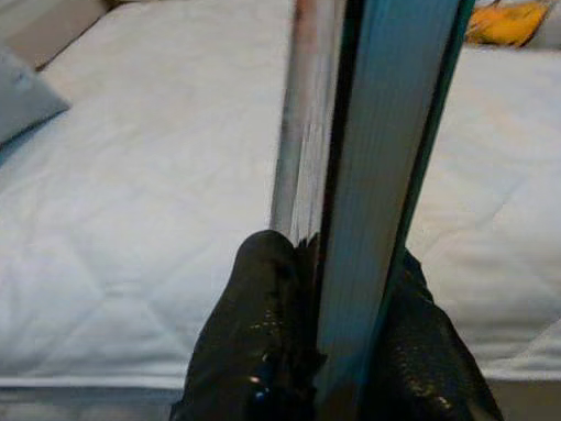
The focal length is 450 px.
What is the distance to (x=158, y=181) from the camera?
49.7 cm

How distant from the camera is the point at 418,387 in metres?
0.06

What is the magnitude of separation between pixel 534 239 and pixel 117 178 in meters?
0.43

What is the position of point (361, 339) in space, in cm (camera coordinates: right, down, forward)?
(1.2, 1.8, 6.4)

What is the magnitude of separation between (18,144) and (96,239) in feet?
0.89

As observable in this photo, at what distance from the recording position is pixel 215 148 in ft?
1.78

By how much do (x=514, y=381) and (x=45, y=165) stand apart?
555 millimetres

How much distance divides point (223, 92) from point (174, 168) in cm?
21.0

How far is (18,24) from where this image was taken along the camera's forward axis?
0.81m

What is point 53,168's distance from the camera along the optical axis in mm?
544

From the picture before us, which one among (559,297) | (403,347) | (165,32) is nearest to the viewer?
(403,347)

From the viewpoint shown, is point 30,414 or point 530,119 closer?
point 30,414

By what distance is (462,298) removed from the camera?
1.238 ft

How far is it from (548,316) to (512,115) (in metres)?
0.25

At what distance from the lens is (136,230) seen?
43.8 centimetres

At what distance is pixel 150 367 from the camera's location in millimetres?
382

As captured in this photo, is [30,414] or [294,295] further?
[30,414]

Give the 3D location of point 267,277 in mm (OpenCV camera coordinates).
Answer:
(-2, 11, 71)

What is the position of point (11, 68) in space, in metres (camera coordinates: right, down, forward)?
(-0.344, -0.181, 0.576)

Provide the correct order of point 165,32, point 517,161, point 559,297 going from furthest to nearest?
1. point 165,32
2. point 517,161
3. point 559,297

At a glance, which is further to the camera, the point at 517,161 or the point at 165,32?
the point at 165,32

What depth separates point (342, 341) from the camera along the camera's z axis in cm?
6.4

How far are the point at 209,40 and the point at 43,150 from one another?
0.44 meters
